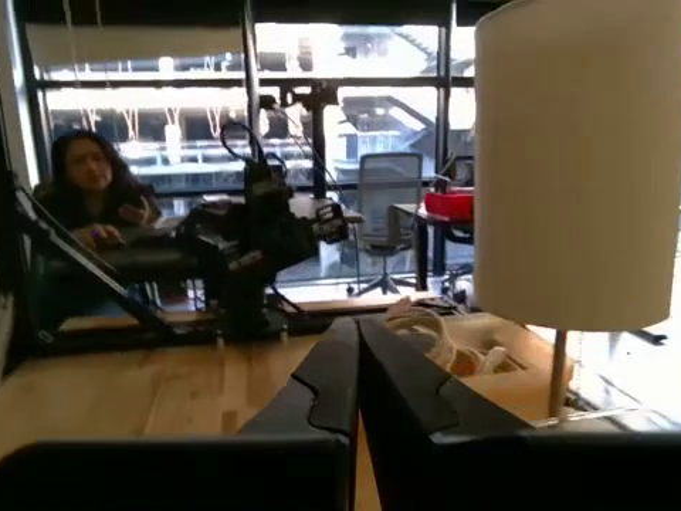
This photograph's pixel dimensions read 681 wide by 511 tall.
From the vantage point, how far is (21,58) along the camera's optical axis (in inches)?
129.02

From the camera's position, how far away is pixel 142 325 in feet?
2.63

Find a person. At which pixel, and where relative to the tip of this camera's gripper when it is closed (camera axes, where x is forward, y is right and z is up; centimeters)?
[88, 179], offset (142.6, -87.5, 28.1)

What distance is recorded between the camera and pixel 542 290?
361 millimetres

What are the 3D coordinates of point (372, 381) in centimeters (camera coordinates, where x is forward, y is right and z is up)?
(8.6, 0.6, -2.3)

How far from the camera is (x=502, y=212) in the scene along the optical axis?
1.241 ft

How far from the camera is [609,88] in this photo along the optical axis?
12.50 inches

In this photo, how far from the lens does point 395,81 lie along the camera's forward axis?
3.81 m

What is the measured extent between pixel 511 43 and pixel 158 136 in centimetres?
364.5

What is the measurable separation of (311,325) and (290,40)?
131.96 inches

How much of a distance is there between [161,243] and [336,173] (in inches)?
108.66

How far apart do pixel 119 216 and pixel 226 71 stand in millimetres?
2362

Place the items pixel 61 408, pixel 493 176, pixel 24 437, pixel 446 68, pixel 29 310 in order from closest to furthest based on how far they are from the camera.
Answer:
pixel 493 176, pixel 24 437, pixel 61 408, pixel 29 310, pixel 446 68

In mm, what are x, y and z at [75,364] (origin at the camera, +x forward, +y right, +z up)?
(695, -415, -170)

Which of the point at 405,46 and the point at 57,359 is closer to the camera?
the point at 57,359

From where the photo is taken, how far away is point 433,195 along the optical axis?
2.74 meters

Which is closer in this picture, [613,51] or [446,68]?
[613,51]

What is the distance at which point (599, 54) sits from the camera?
0.32 m
